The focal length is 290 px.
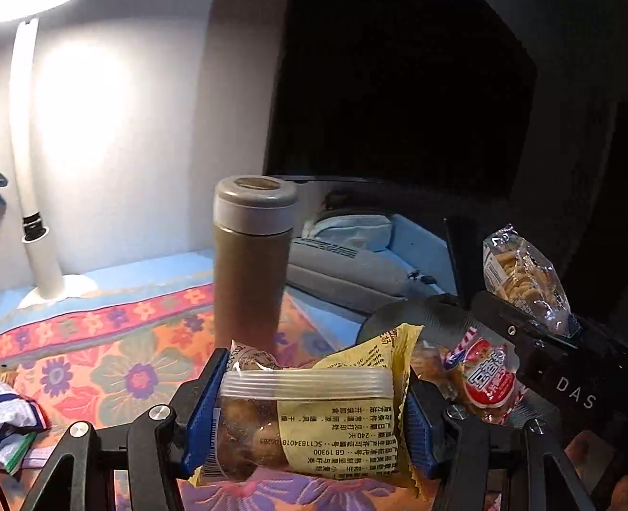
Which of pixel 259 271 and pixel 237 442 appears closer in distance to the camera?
pixel 237 442

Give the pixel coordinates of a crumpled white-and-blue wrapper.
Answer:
(4, 423)

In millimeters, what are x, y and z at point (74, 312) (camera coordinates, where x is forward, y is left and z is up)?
(279, 306, -67)

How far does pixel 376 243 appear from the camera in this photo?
60.9cm

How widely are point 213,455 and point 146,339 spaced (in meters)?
0.278

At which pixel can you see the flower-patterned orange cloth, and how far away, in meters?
(111,370), 0.253 meters

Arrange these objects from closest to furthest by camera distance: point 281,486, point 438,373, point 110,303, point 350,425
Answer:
1. point 350,425
2. point 281,486
3. point 438,373
4. point 110,303

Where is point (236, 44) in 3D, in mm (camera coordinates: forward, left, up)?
(363, 116, 335)

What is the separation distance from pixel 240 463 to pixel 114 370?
26.7cm

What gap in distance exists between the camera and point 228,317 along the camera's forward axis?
261 millimetres

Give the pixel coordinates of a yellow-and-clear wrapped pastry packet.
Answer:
(311, 423)

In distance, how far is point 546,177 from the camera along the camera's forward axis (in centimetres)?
126.6

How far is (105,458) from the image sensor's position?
0.051 meters

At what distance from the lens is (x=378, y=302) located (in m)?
0.396

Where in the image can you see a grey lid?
(254,215)

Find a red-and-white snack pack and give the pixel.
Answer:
(487, 380)

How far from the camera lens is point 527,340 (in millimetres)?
104

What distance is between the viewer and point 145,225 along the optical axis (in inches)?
17.17

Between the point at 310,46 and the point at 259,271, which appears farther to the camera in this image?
the point at 310,46

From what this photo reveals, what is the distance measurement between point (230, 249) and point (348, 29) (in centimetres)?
37.0

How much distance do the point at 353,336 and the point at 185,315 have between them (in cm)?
22.8

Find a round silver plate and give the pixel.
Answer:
(401,318)

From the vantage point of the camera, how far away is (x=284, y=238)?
0.786 ft
